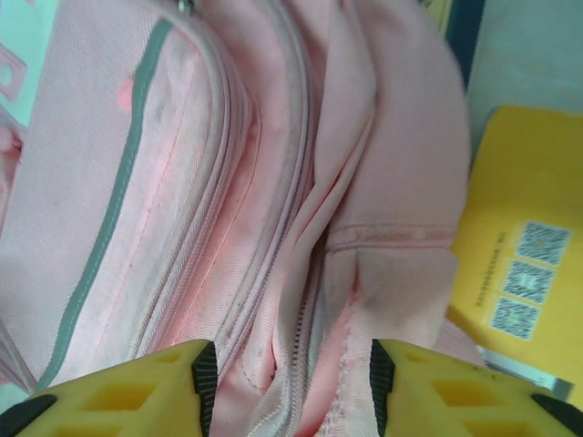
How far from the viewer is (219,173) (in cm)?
14.7

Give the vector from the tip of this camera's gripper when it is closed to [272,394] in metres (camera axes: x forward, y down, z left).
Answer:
(0.040, 0.029, 0.008)

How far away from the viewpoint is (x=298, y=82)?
13.2 cm

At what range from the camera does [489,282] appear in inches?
5.45

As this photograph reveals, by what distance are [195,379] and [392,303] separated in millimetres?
72

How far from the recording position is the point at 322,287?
0.128m

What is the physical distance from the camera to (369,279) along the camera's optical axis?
12.4cm

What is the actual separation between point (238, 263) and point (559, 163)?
12.7 cm

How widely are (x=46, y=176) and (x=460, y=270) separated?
0.238 m

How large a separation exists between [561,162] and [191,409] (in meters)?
0.143

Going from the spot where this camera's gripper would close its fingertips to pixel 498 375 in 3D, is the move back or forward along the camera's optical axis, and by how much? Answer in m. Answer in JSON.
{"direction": "back", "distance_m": 0.024}

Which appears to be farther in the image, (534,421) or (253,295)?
(253,295)

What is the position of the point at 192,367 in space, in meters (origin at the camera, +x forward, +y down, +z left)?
(0.076, 0.031, 0.021)

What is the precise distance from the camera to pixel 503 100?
0.476 feet

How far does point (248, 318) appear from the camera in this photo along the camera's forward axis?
14.7 centimetres

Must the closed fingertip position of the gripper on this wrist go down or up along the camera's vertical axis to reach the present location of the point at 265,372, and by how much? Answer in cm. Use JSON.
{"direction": "down", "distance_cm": 2.3}

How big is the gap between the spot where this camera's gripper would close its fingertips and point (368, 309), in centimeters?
4.0

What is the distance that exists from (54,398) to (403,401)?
6.4cm

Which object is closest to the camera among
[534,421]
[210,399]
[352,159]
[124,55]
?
[534,421]

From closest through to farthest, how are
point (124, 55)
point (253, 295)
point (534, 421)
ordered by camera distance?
point (534, 421)
point (253, 295)
point (124, 55)

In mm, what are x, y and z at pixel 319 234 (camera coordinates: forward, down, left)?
(127, 4, -10)

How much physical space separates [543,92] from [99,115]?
0.211 metres

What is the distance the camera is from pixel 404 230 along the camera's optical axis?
124 millimetres

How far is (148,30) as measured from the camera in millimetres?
162

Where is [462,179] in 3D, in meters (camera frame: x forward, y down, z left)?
(0.128, -0.015, -0.061)

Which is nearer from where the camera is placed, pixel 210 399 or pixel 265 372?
pixel 210 399

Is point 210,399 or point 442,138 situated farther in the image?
point 442,138
